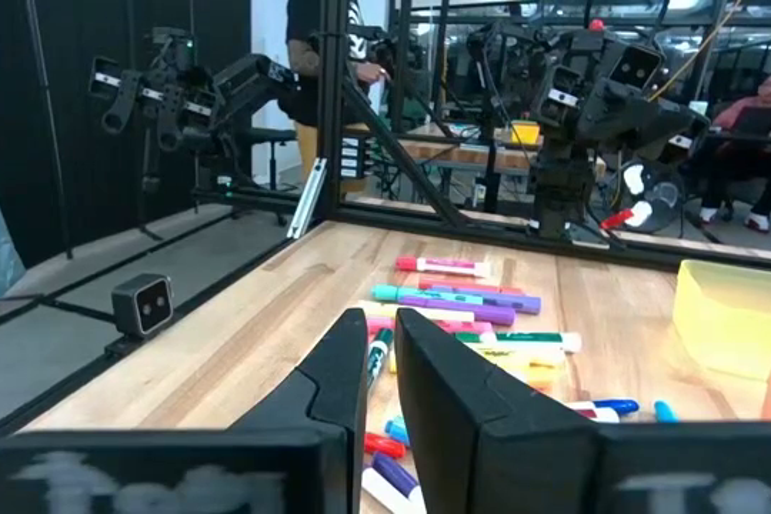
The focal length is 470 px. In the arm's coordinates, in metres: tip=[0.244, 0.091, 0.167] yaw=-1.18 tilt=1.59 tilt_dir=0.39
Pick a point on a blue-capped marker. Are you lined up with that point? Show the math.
Blue-capped marker: at (663, 406)
Spot straight below the gripper: below the picture
Error right in the picture ≈ 0.240 m
Error up in the picture ≈ 0.204 m
Picture right, in the arm's axes = (cos(yaw), sin(yaw)) = (cos(-1.18), sin(-1.18)) = (0.381, -0.925)
Picture up, in the arm's axes = (-sin(yaw), cos(yaw)) = (0.925, 0.381)
Move = error right × picture right + error up × picture up = 0.240 × (0.381, -0.925) + 0.204 × (0.925, 0.381) = (0.280, -0.144) m
New position = tip + move = (0.244, 0.091) + (0.280, -0.144) = (0.524, -0.053) m
Distance to move = √(0.280² + (-0.144)²) = 0.315 m
Lined up (within 0.02 m)? 0.315 ≥ 0.02, so no
